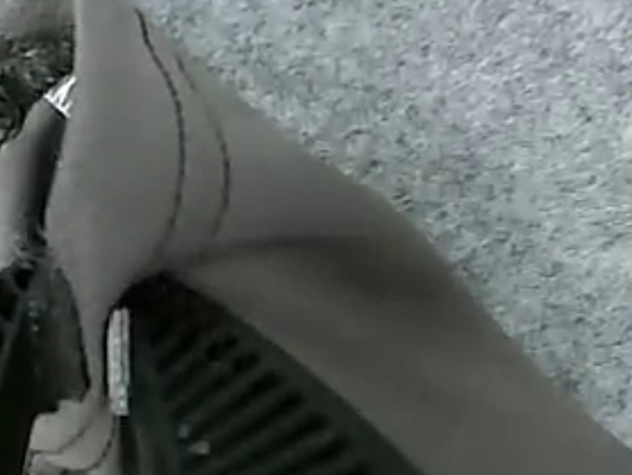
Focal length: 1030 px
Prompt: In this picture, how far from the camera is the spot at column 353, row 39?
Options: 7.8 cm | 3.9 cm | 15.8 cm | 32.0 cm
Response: 15.8 cm

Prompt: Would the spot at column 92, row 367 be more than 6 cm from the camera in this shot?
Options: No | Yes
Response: Yes

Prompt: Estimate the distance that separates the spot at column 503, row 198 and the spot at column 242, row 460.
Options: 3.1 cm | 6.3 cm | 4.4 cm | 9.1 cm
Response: 9.1 cm

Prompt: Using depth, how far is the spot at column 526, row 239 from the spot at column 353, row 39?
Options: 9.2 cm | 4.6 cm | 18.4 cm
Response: 4.6 cm

